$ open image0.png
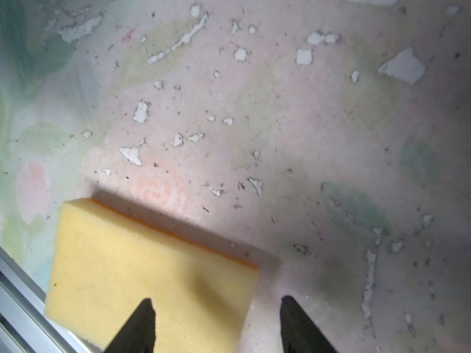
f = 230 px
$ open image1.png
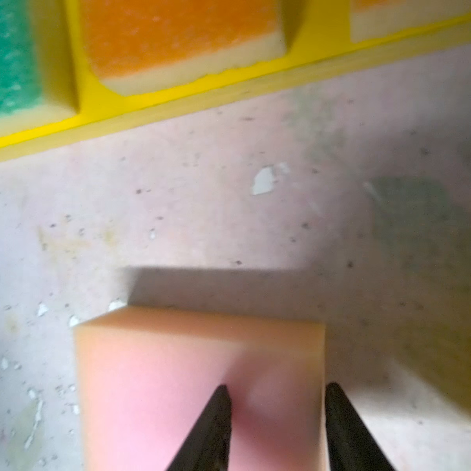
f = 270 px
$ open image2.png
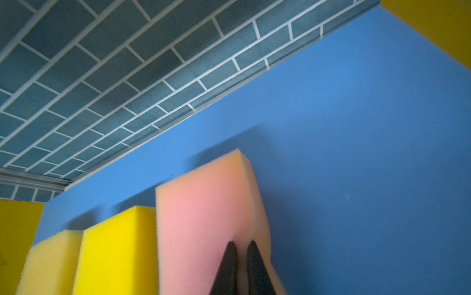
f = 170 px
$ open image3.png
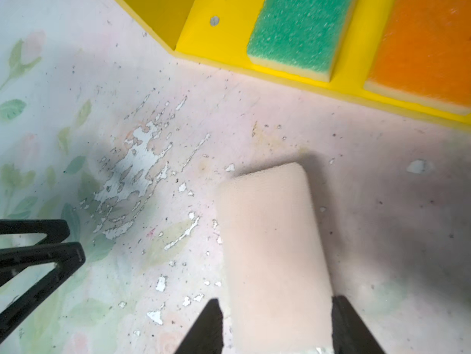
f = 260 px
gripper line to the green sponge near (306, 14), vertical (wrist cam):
Up: 3.7 in.
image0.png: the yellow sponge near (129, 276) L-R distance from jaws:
Left: 1.8 in.
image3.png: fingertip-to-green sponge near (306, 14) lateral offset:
Right: 1.1 in.
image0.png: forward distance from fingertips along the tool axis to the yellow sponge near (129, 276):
1.2 in.
